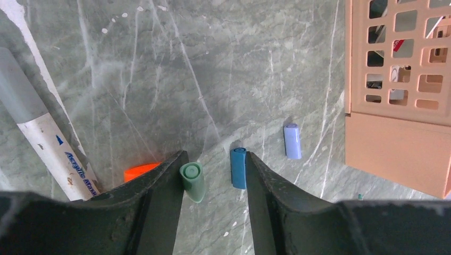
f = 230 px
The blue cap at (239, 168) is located 3.0 cm from the end effector's fingertips.
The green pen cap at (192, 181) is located 2.9 cm from the end effector's fingertips.
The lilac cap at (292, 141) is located 8.0 cm from the end effector's fingertips.
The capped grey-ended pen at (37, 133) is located 9.3 cm from the end effector's fingertips.
